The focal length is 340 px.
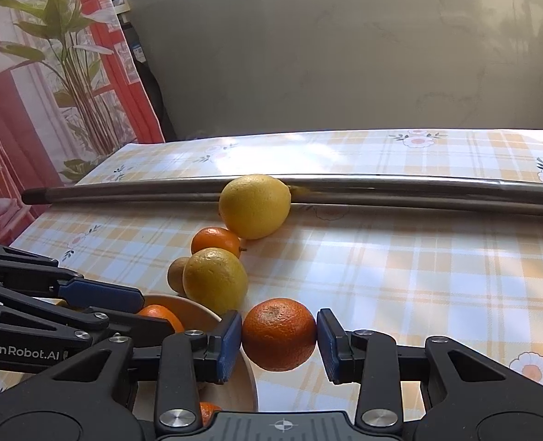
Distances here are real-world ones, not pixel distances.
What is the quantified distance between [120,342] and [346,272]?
7.53 inches

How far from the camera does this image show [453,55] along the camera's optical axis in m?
1.08

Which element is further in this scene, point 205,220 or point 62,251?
point 62,251

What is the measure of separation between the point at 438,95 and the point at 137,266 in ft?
4.31

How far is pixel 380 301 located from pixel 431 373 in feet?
0.49

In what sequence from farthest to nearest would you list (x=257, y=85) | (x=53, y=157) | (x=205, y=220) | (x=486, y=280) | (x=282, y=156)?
(x=257, y=85), (x=53, y=157), (x=282, y=156), (x=205, y=220), (x=486, y=280)

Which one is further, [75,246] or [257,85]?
[257,85]

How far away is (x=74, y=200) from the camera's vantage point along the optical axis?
0.50 metres

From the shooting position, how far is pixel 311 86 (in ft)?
4.64

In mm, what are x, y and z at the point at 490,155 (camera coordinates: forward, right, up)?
(323, 243, 75)

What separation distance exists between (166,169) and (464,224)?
1.357ft

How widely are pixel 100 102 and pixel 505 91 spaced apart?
1.46 m

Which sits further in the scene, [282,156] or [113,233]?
[282,156]

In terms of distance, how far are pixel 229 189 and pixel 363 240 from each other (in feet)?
0.39

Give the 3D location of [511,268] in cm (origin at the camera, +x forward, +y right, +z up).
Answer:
(20.2, 17.3, -3.3)

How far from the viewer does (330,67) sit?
132.9cm

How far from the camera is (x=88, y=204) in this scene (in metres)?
0.48

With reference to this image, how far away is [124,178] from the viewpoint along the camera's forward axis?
0.53 metres

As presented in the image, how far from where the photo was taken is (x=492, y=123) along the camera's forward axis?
1.16m

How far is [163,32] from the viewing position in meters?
1.49

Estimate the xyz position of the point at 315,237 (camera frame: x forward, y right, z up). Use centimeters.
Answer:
(29.0, 3.8, -1.4)

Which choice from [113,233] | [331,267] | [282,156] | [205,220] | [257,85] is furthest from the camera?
[257,85]

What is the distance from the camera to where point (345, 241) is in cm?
27.6
